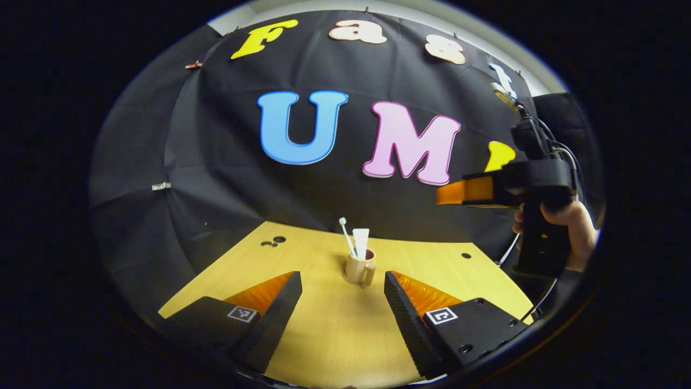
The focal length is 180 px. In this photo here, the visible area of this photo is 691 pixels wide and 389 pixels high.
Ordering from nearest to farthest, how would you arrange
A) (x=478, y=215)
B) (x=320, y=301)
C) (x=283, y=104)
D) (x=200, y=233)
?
(x=320, y=301)
(x=283, y=104)
(x=200, y=233)
(x=478, y=215)

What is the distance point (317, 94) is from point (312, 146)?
0.716ft

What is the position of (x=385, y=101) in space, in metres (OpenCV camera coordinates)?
(0.143, -0.387, 0.512)

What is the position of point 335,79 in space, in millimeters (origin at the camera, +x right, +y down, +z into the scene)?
(-33, -480, 480)

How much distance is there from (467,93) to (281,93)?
740 millimetres

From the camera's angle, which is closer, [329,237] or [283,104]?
[283,104]

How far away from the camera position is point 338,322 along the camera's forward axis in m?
0.309

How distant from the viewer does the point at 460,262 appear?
21.91 inches

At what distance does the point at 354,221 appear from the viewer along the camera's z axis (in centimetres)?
72.0

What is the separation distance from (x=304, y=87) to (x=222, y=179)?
0.531 meters

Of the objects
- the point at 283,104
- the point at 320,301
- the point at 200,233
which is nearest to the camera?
the point at 320,301

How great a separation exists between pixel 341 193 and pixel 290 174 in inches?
8.45

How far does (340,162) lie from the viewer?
60.2cm

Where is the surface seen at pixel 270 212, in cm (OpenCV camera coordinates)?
(-33.4, 7.4, 72.3)

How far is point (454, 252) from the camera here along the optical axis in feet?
2.106

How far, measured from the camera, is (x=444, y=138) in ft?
1.787

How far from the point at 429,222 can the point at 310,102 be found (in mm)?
727

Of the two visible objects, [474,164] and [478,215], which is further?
[478,215]

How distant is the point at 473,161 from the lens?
0.560 metres

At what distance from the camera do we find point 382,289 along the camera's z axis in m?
0.445

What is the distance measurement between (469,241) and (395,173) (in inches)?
23.57

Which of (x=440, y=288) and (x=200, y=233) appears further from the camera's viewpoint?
(x=200, y=233)

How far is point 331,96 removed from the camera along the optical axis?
502 mm
